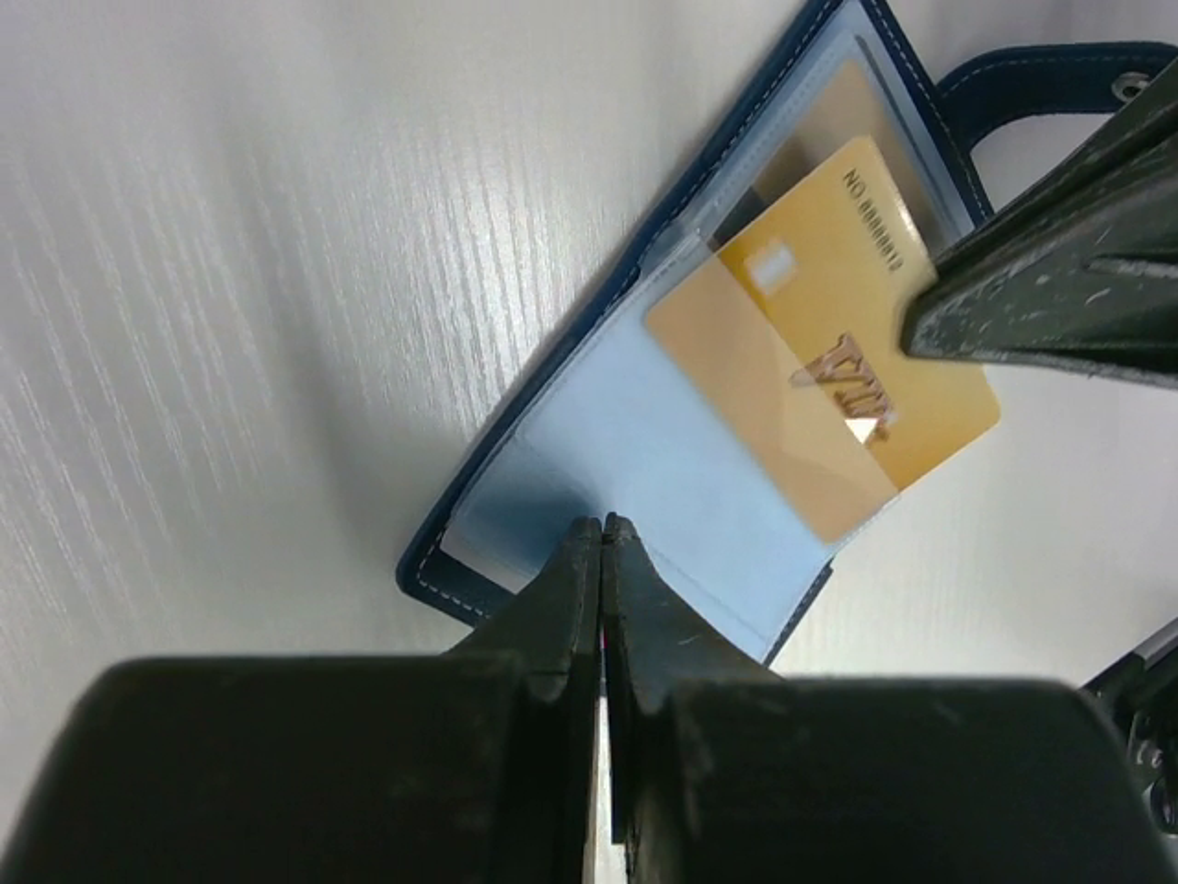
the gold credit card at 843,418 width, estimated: 5.3 cm
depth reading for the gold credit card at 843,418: 16.3 cm
